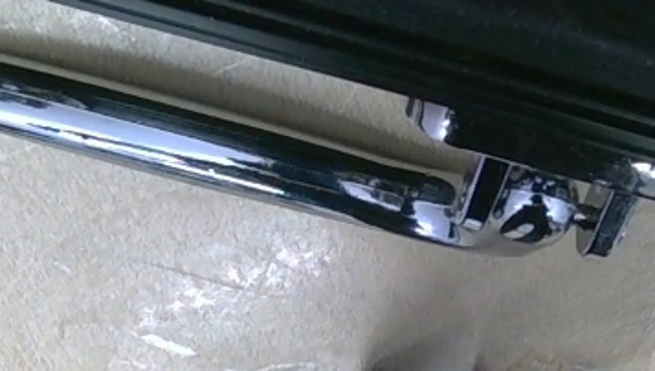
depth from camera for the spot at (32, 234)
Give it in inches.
The estimated depth of the spot at (32, 234) from the camera is 5.6 inches.
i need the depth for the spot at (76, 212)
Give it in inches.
In camera coordinates, the spot at (76, 212) has a depth of 5.5 inches.
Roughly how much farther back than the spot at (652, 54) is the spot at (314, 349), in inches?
Relative to the spot at (652, 54), the spot at (314, 349) is further back by 3.0 inches.
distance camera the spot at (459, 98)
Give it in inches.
From the lens, the spot at (459, 98) is about 3.1 inches away.
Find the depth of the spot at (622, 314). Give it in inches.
The distance between the lens and the spot at (622, 314) is 5.2 inches.
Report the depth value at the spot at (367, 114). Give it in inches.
The depth at the spot at (367, 114) is 4.8 inches.
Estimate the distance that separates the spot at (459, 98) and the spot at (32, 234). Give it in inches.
Going straight from the spot at (459, 98) to the spot at (32, 234) covers 3.6 inches.
